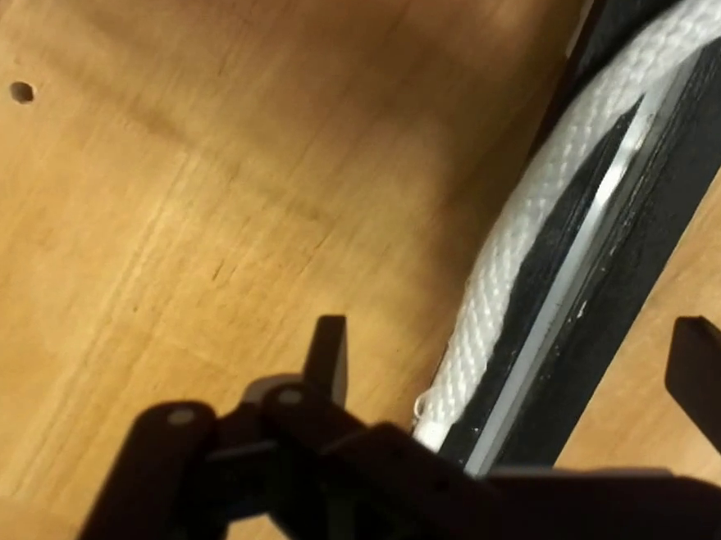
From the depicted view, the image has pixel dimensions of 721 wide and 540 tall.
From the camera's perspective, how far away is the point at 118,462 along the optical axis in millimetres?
98

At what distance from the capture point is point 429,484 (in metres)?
0.084

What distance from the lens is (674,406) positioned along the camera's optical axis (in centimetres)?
33.1

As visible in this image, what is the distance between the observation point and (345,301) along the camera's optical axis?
30.8 centimetres

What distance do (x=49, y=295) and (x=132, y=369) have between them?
0.180 feet

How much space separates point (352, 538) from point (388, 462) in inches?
0.77

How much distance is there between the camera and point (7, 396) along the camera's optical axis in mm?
334

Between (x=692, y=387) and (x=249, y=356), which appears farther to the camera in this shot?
(x=249, y=356)

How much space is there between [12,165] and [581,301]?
256 mm

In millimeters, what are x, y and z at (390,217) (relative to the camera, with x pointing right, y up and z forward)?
(14, 25, 288)

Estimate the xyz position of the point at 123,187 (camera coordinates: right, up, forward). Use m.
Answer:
(-0.108, 0.038, 0.284)

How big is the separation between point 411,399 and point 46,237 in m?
0.200

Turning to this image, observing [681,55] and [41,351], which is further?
[41,351]

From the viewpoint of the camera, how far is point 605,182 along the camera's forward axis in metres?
0.221

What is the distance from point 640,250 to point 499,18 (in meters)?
0.113

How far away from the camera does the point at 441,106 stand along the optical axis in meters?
0.266

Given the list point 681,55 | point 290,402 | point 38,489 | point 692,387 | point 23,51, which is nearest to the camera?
point 290,402

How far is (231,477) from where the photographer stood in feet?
0.369

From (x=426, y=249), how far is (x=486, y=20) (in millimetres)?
106

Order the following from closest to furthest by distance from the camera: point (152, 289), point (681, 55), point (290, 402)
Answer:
point (290, 402), point (681, 55), point (152, 289)

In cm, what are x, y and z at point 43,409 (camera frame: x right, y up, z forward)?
(-17.1, -7.6, 33.8)

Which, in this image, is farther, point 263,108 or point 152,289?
point 152,289

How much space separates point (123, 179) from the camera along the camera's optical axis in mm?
283
